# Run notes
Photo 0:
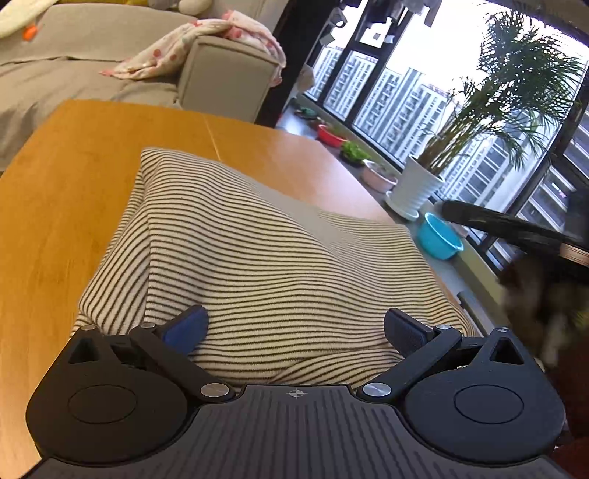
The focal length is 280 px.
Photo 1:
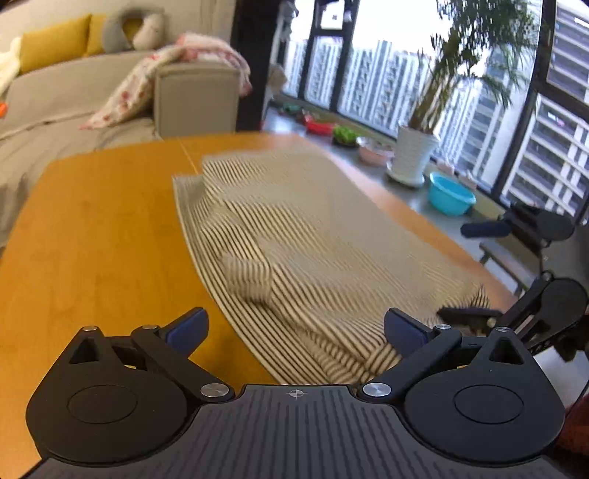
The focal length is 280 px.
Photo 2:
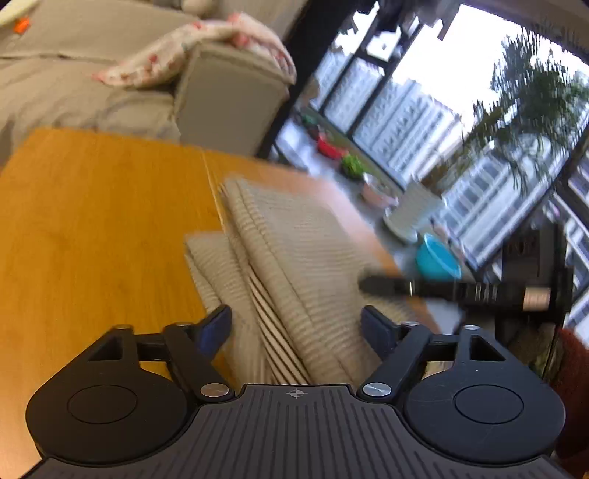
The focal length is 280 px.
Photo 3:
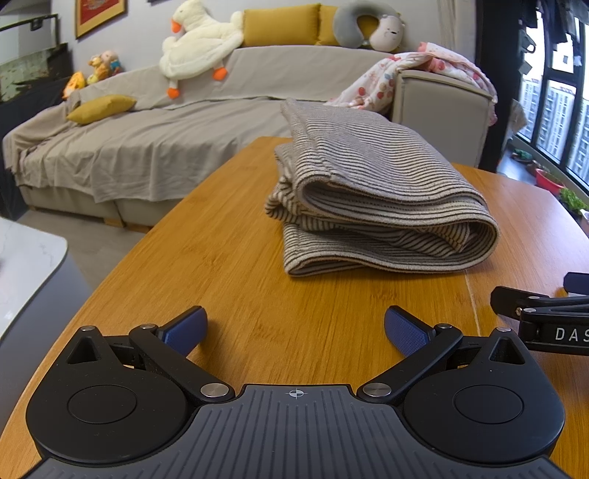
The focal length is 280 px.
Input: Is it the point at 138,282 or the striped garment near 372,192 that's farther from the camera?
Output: the point at 138,282
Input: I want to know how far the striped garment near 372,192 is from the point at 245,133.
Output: 66.5cm
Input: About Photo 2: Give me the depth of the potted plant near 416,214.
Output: 174.5cm
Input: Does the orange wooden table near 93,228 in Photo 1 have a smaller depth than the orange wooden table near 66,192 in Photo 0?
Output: nope
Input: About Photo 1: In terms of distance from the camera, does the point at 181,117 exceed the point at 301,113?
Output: nope
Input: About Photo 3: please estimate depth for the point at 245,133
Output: 72.4cm
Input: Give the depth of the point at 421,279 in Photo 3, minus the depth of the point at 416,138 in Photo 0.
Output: -205.6cm
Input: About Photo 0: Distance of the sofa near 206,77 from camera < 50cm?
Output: nope
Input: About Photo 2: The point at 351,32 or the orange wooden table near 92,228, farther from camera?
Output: the point at 351,32
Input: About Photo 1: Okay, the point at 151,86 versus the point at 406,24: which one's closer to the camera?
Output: the point at 151,86
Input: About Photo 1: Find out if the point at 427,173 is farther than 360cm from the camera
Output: nope
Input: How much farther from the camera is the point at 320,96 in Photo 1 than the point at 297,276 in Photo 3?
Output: 275.4cm
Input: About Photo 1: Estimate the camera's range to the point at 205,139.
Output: 47.5cm
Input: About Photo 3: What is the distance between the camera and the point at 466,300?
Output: 16.1cm
